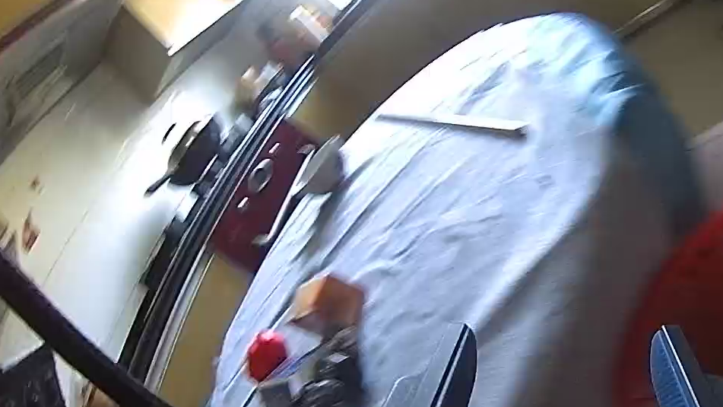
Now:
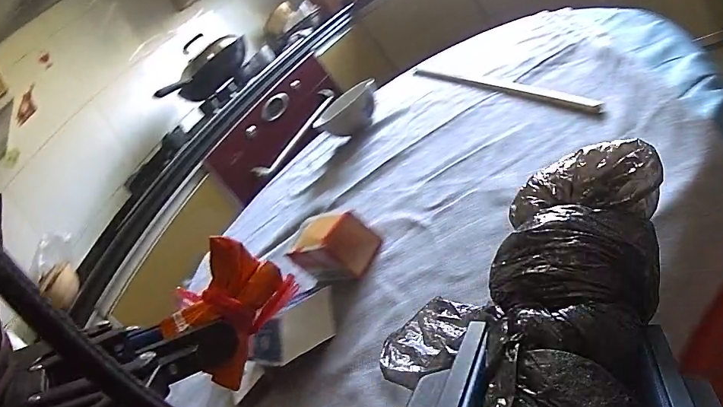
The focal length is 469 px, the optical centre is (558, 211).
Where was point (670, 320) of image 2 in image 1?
[594, 324]
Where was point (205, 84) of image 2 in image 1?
[191, 169]
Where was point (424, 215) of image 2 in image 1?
[395, 261]
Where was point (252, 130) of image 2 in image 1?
[244, 203]
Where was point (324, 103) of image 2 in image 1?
[304, 162]
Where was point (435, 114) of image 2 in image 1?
[395, 159]
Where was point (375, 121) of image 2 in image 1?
[347, 175]
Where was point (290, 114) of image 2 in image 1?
[276, 179]
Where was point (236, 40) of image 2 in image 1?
[209, 121]
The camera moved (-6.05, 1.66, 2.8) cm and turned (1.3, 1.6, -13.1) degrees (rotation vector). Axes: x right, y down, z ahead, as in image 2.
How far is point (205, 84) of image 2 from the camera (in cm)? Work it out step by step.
In image 1: (191, 169)
Lens distortion: too large to triangulate
Estimated depth ≈ 111.6 cm
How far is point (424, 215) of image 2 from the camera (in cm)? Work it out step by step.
In image 1: (395, 261)
Lens distortion: too large to triangulate
Estimated depth ≈ 40.0 cm
